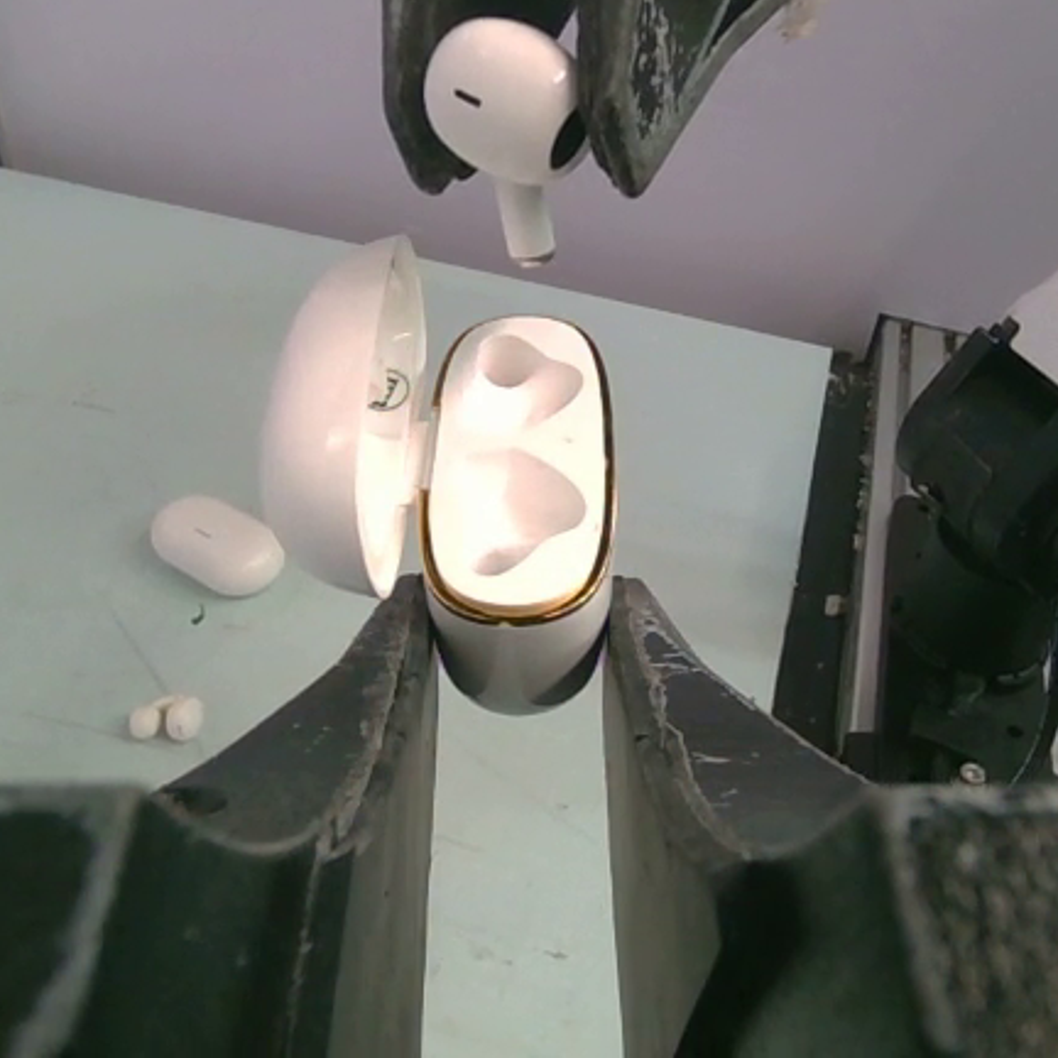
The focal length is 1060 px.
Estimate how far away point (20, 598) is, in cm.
46.5
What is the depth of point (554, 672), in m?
0.122
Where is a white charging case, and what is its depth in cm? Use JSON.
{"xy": [486, 459], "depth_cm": 13.0}
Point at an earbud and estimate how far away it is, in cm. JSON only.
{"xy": [500, 72], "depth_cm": 10.6}
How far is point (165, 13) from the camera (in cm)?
75.3
